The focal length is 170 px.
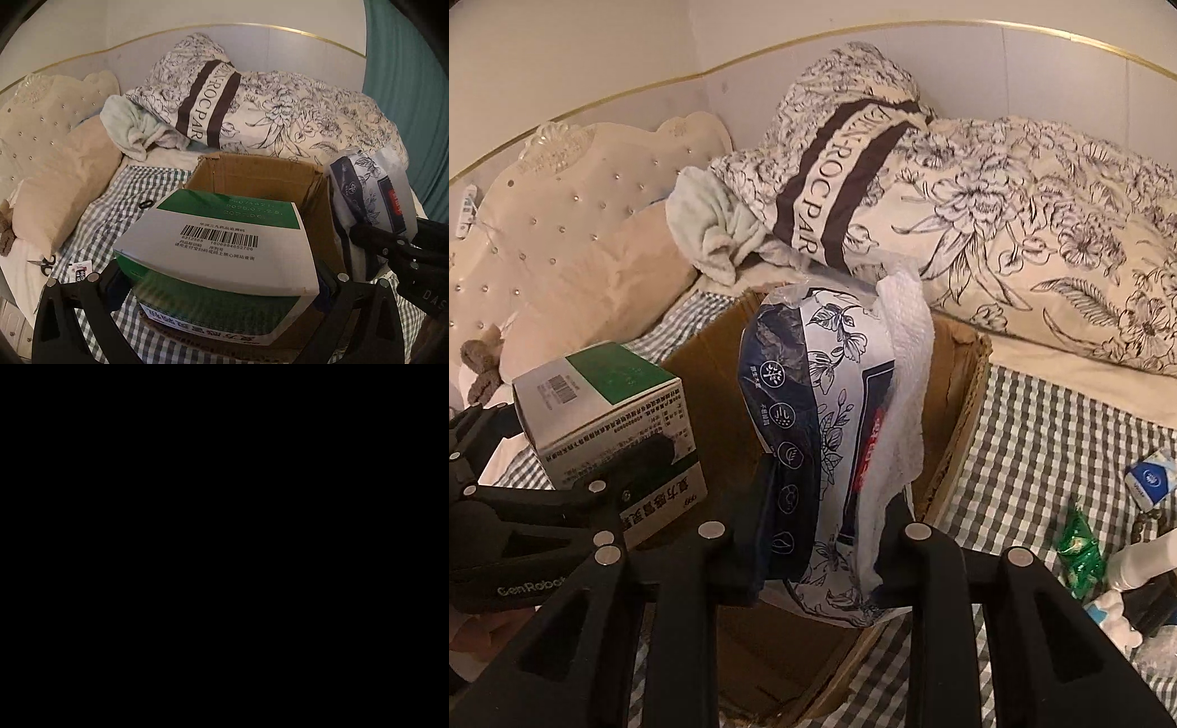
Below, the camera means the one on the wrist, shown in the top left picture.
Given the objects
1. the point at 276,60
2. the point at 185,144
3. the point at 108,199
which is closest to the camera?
the point at 108,199

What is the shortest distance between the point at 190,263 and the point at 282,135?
45.7 centimetres

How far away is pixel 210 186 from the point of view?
1.042ft

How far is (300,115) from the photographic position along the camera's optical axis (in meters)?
0.439

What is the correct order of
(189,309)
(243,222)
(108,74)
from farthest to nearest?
(108,74) → (243,222) → (189,309)

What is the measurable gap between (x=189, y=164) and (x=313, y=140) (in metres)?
0.385

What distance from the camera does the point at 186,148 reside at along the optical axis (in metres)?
0.589

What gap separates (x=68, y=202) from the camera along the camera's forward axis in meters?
0.290

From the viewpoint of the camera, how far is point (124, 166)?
51.0 cm

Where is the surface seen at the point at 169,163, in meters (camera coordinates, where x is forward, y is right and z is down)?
(0.541, -0.154, -0.095)

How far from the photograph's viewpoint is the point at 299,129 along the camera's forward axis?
1.427 ft

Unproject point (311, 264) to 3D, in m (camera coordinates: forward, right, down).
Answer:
(0.062, 0.041, 0.031)

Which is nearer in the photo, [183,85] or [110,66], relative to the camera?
[183,85]

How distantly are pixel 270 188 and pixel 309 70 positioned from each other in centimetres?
106.6

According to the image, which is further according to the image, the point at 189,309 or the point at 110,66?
the point at 110,66

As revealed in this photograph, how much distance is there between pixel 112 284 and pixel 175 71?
2.377 ft

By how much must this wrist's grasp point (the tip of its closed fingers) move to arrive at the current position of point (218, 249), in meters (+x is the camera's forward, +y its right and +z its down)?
(-0.060, 0.001, -0.010)

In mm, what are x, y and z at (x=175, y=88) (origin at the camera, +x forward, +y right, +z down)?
(478, -139, -340)

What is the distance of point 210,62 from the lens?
1.482ft

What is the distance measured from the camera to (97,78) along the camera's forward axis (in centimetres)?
89.6

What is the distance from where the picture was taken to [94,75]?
874mm

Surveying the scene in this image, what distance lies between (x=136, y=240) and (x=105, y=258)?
0.303 meters

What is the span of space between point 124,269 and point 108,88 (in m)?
1.582

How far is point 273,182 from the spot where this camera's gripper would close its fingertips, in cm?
20.2

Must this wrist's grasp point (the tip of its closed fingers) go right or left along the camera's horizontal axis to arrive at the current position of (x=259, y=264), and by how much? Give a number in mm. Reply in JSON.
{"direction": "right", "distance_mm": 17}

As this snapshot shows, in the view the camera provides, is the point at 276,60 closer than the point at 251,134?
No

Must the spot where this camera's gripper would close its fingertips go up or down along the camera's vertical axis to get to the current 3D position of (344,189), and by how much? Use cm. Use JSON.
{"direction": "up", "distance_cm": 3.6}
